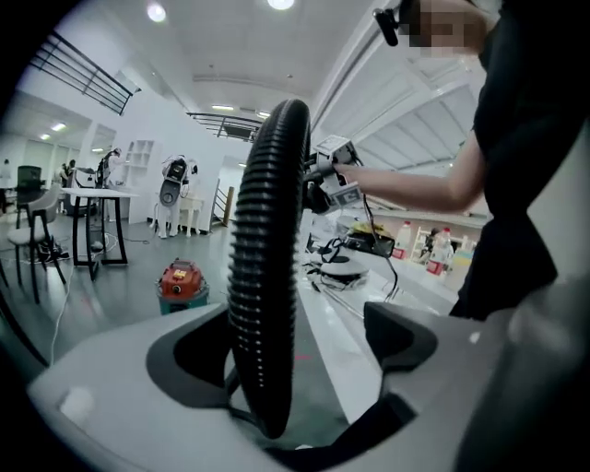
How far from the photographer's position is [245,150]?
13.625 feet

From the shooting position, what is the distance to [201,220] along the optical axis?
272.7 cm

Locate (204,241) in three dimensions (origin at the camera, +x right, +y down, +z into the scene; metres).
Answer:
(-1.852, 0.104, 2.411)

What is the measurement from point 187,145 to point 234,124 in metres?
2.578

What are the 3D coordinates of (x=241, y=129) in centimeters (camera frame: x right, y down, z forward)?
(-205.6, -382.9, 408.9)

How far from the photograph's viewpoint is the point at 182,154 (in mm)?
2312

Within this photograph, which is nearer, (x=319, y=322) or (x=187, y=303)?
(x=187, y=303)

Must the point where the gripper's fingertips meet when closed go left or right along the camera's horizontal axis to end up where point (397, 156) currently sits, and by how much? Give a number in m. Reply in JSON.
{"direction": "right", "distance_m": 0.852}

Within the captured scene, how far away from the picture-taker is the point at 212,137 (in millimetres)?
2525

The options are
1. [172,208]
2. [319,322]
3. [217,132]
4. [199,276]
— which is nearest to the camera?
[199,276]

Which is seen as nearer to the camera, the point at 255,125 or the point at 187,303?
the point at 187,303

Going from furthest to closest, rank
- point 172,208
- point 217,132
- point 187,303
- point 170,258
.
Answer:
1. point 217,132
2. point 172,208
3. point 170,258
4. point 187,303

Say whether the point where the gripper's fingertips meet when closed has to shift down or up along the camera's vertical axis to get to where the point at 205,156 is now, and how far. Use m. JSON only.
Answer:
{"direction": "up", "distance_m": 1.849}

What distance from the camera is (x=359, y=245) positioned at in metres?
0.787

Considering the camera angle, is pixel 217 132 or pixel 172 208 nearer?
pixel 172 208

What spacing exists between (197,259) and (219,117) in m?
5.305

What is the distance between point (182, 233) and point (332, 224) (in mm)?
2960

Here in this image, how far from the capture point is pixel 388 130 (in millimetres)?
698

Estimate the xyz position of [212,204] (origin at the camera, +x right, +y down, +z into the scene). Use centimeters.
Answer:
(-194.1, -70.9, 279.0)

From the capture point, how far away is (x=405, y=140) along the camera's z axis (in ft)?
2.411

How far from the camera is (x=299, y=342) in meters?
0.863

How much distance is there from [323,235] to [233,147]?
14.979ft

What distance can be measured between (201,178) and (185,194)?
0.569 meters

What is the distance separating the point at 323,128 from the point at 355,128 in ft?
1.924

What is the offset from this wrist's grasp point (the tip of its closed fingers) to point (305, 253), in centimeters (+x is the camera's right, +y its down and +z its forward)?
(9.0, 22.5, 199.2)

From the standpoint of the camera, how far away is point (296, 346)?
82.2 cm

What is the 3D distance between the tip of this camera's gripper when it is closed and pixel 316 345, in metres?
1.040
